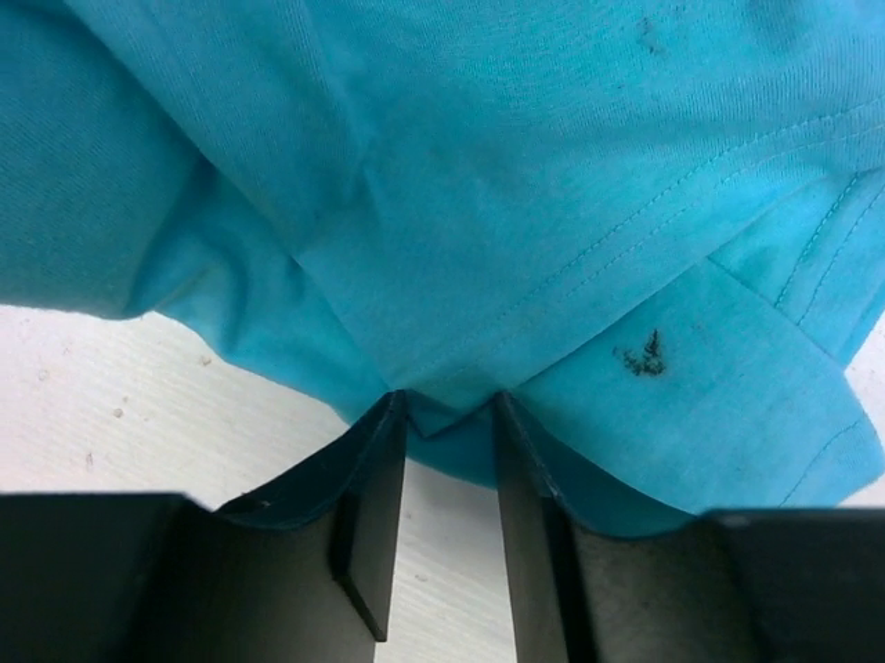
How far to the left or right of where the gripper is pointing is the teal cloth seen at (600, 210)?
A. 36 millimetres to the left
B. 36 millimetres to the right
Answer: B
please estimate depth for the teal cloth seen at (600, 210)
A. 443 millimetres
B. 127 millimetres
C. 68 millimetres
D. 237 millimetres
Answer: B
